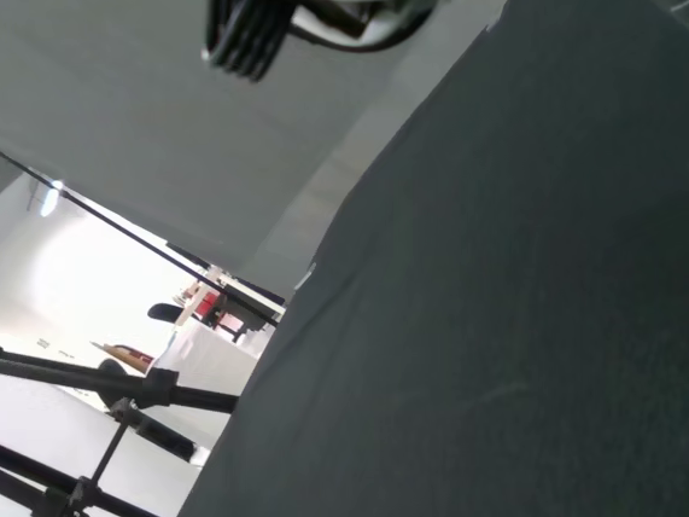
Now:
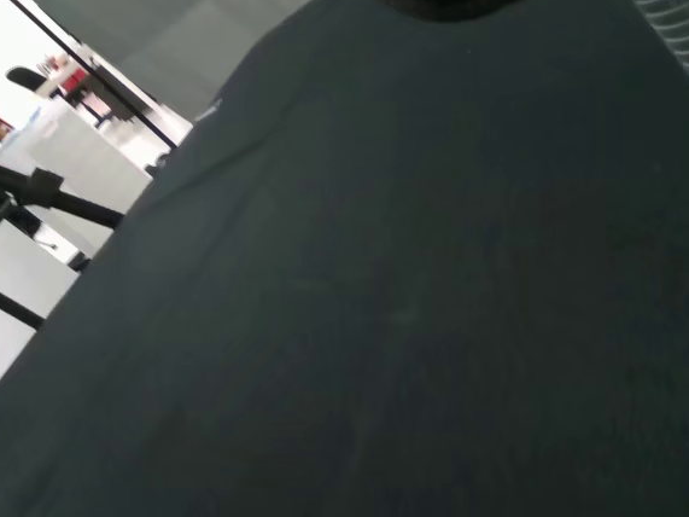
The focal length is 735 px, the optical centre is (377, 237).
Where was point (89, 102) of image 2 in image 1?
[225, 321]
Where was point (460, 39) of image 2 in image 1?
[516, 114]
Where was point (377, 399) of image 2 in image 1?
[488, 495]
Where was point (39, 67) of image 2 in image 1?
[175, 299]
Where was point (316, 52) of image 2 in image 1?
[390, 187]
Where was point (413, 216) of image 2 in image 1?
[497, 287]
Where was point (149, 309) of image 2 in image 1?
[259, 478]
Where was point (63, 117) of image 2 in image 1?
[197, 335]
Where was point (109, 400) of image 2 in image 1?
out of view
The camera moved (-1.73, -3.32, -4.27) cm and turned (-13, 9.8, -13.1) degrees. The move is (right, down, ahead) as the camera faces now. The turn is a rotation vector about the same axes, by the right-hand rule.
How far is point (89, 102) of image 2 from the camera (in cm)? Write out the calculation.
Same point in image 1: (225, 321)
Lens distortion: small
With the camera's turn undone = (225, 321) rotated by (13, -9.8, 13.1) degrees = (90, 101)
Parallax in x = 90 - 89 = 1 px, too small to triangulate
Depth by eye: about 726.4 cm
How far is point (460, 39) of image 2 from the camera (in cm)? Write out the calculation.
Same point in image 1: (516, 114)
Lens distortion: small
With the camera's turn undone = (516, 114) rotated by (13, -9.8, 13.1) degrees = (438, -39)
Parallax in y = -39 - 39 = -78 px
Pixels from centre = -39 - 237 = -276 px
Depth = (focal length * move down - pixels from centre * move ahead) / parallax = (735 * (-3.32) - (-276) * (-4.27)) / (-78) = (-2440.2 - 1178.52) / (-78) = -3618.72 / (-78) = 46.4 cm
